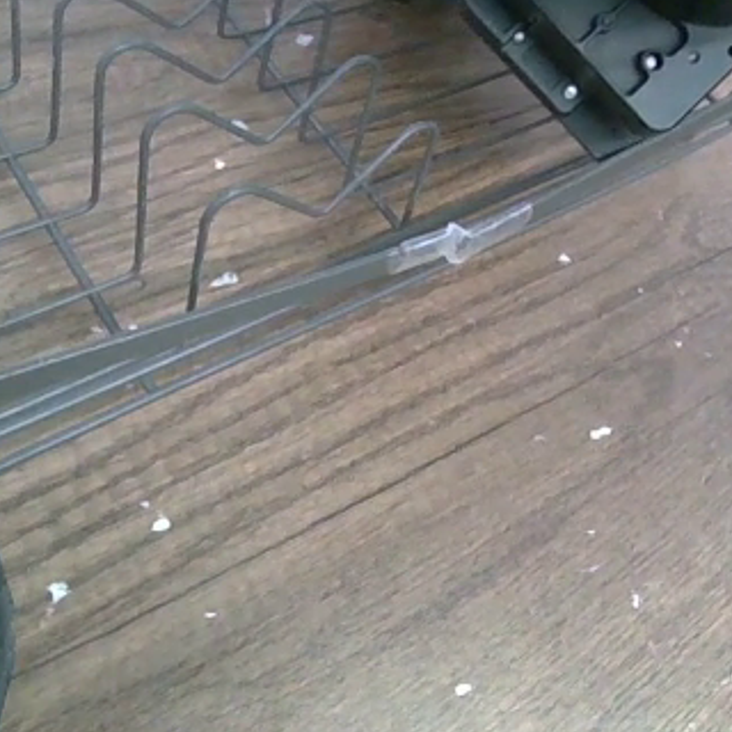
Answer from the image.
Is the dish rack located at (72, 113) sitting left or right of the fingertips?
left
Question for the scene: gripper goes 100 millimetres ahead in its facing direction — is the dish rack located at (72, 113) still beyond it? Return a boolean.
true
